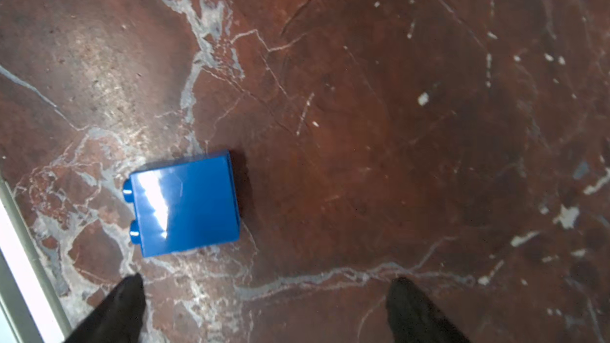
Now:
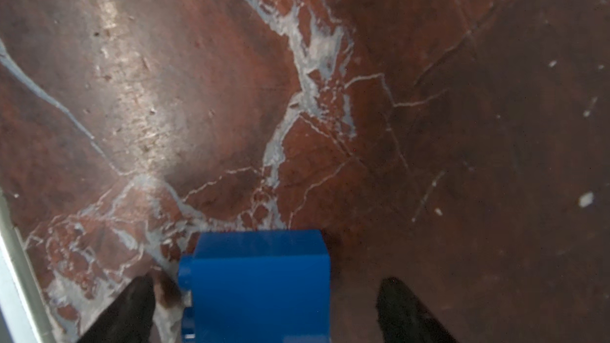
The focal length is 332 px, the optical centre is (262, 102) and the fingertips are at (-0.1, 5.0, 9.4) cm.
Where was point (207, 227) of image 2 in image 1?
[146, 160]
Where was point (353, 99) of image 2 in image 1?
[238, 50]
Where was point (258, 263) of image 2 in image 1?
[177, 170]
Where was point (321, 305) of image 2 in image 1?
[227, 194]
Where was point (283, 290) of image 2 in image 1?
[197, 186]
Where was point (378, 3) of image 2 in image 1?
out of view
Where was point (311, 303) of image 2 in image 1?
[220, 194]
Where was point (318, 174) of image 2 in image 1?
[222, 109]
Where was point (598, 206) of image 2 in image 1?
[433, 102]
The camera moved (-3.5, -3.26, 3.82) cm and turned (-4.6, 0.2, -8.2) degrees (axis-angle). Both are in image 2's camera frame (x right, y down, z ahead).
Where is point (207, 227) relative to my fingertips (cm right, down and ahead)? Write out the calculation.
Match in image 1: (146, 160)
Lens distortion: small
Without the rotation = (146, 160) rotated by (4.6, -0.2, 8.2) degrees = (141, 116)
Disparity in y = 116 − 227 = -111 px
Pixels from centre = 116 − 102 = 14 px
Depth = (focal length × move down − pixels from centre × move ahead) / disparity = (332 × (-3.26) − 14 × 3.82) / (-111) = (-1082.32 − 53.48) / (-111) = -1135.8 / (-111) = 10.2 cm
Right of the camera ≈ -1.7 cm
Down from the camera ≈ 3.6 cm
Offset = (right, down, depth) − fingertips = (-1.7, 3.6, 10.2) − (-0.1, 5.0, 9.4) = (-1.6, -1.4, 0.8) cm
Between the fingers? maybe
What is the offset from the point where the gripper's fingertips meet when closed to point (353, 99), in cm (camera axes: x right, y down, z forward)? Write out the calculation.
Match in image 1: (238, 50)
Lens distortion: small
Without the rotation = (238, 50) rotated by (4.6, -0.2, 8.2) degrees = (246, 19)
Disparity in x = 246 − 353 = -107 px
Pixels from centre = 246 − 262 = -16 px
Depth = (focal length × move right − pixels from centre × move ahead) / disparity = (332 × (-3.5) − (-16) × 3.82) / (-107) = (-1162 − (-61.12)) / (-107) = -1100.88 / (-107) = 10.3 cm
Right of the camera = (x − centre x) × depth / focal length = (353 − 262) × 10.3 / 332 = 2.8 cm
Down from the camera = (y − centre y) × depth / focal length = (99 − 102) × 10.3 / 332 = -0.1 cm
Offset = (right, down, depth) − fingertips = (2.8, -0.1, 10.3) − (-0.1, 5.0, 9.4) = (2.9, -5.1, 0.9) cm
Between the fingers? no
